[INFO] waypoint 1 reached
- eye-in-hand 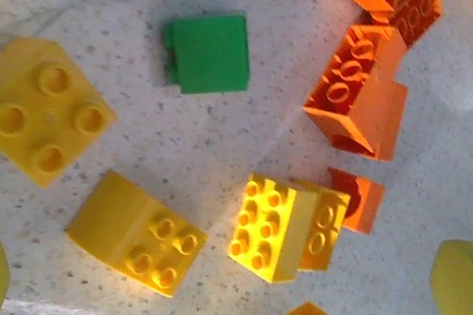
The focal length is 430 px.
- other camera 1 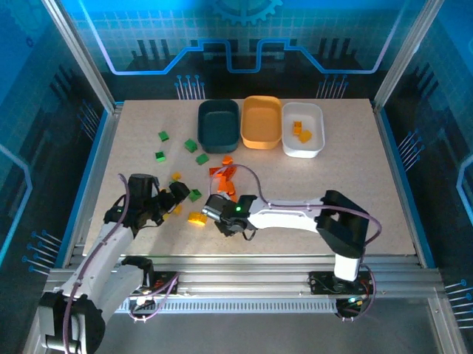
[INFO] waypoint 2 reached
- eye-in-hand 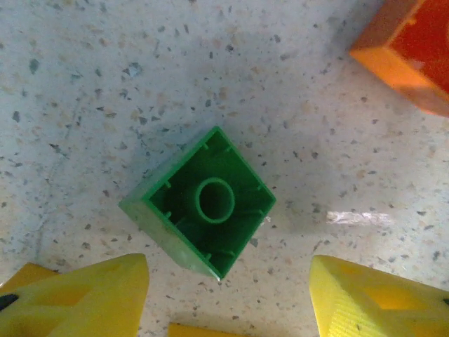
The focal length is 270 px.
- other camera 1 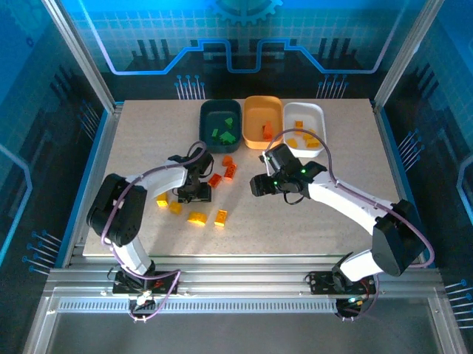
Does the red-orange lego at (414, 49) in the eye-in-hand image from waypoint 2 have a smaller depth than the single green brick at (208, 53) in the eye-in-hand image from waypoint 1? Yep
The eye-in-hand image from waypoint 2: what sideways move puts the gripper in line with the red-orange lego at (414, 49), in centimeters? right 4.3
